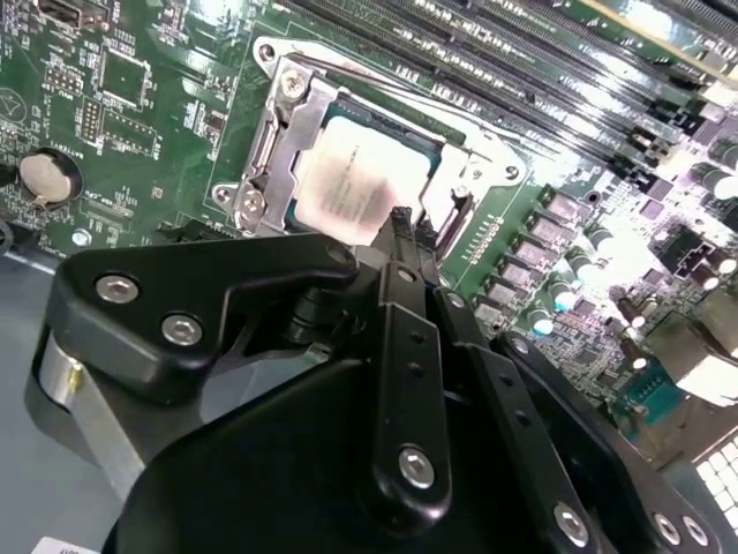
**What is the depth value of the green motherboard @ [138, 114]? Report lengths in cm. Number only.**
17

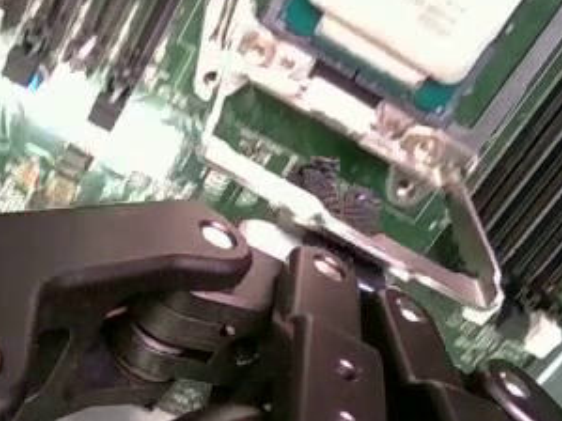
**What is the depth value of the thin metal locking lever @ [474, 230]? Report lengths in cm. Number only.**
19

